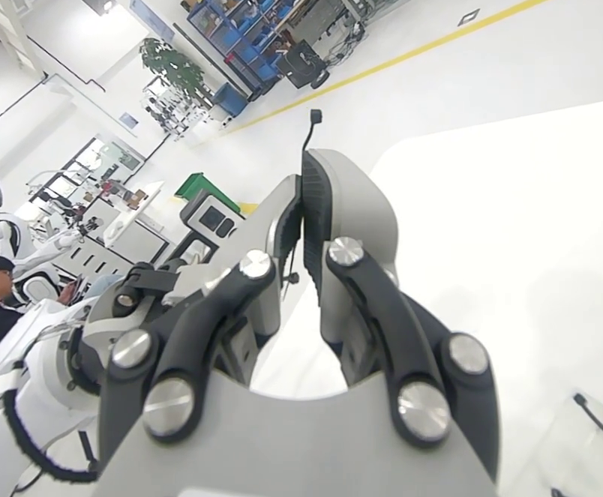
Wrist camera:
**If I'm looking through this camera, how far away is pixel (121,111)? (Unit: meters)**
5.6 m

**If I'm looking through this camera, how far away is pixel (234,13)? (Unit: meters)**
3.6 m

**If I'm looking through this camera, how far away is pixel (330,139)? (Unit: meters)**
2.4 m

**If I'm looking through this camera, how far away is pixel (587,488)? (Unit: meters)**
0.2 m

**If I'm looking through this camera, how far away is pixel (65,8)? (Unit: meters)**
4.9 m

